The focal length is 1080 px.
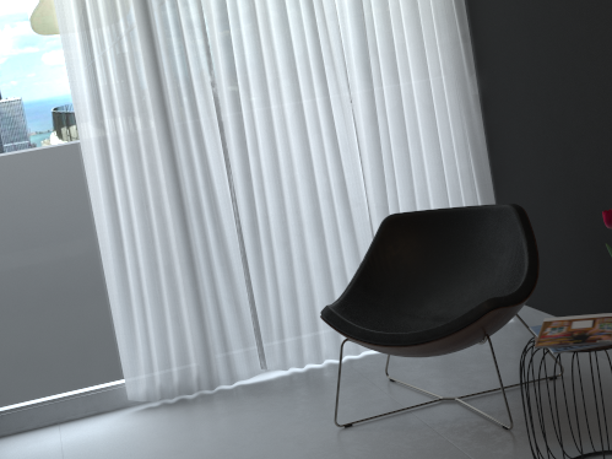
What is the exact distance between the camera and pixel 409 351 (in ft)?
12.6

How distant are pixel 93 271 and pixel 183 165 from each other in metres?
0.62

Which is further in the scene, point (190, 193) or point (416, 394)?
point (190, 193)

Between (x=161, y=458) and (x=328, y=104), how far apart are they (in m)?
1.71

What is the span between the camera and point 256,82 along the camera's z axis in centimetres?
478

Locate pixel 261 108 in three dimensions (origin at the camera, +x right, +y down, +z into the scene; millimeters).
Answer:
(-196, -538, 4790)

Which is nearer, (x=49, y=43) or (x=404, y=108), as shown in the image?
(x=49, y=43)

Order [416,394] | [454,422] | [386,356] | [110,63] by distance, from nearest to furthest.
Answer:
[454,422] < [416,394] < [110,63] < [386,356]

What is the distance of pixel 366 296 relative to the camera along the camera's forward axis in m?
4.33

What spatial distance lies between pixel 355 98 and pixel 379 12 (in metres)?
0.41

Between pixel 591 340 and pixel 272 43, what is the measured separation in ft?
7.28

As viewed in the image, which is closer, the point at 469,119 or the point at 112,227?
the point at 112,227

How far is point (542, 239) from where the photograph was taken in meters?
4.73

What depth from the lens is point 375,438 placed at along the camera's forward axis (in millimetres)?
3934

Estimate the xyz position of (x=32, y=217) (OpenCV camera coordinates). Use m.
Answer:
(-1.19, -0.05, 4.71)

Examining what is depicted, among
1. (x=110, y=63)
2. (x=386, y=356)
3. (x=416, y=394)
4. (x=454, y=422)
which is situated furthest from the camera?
(x=386, y=356)

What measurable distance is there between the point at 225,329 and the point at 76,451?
859 millimetres

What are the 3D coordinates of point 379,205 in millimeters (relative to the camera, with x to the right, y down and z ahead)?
(338, -112, 4979)

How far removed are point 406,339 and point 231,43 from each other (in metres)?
1.61

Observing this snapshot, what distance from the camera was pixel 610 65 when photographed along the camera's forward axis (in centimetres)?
390

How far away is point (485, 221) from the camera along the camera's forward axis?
435 centimetres

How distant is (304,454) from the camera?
3897mm

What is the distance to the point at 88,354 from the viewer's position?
483 centimetres
